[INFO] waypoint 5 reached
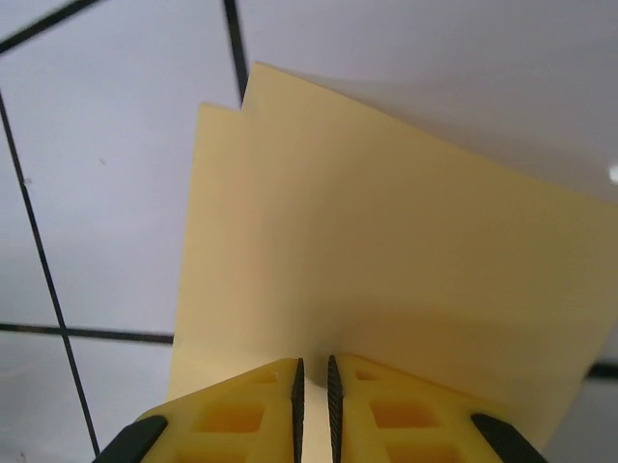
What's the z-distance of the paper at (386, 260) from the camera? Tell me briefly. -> Depth: 8.2 centimetres.
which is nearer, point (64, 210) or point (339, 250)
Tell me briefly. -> Looks like point (339, 250).
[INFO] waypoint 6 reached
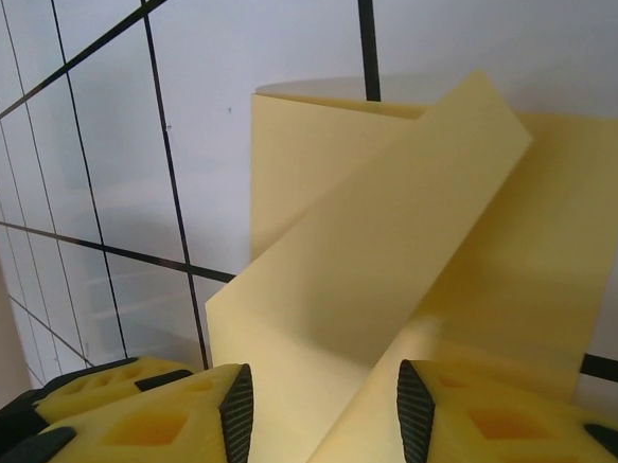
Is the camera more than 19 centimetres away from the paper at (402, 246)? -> No.
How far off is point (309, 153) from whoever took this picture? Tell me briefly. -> 11.0 centimetres.
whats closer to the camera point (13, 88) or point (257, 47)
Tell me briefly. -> Point (257, 47) is closer.
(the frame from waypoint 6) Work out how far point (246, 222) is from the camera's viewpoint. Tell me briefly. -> I'd estimate 13.7 centimetres.
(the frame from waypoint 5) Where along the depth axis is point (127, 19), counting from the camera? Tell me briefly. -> Estimated at 9.9 centimetres.
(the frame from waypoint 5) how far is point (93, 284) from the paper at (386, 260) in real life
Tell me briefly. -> 10.3 centimetres
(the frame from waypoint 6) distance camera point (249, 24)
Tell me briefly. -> Looks like 11.6 centimetres.
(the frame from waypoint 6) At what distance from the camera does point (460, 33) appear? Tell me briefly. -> It's 7.6 centimetres away.
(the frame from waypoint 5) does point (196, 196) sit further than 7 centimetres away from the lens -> Yes.
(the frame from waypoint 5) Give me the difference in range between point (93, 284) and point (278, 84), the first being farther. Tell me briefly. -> My estimate is 4.5 centimetres.
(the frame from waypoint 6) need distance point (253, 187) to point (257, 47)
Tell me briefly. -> I get 4.0 centimetres.
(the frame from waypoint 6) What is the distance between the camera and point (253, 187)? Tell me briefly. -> I'd say 13.0 centimetres.
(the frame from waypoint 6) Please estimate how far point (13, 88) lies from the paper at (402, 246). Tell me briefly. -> Roughly 34.6 centimetres in a straight line.
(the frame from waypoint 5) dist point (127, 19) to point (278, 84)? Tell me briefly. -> About 4.9 centimetres.
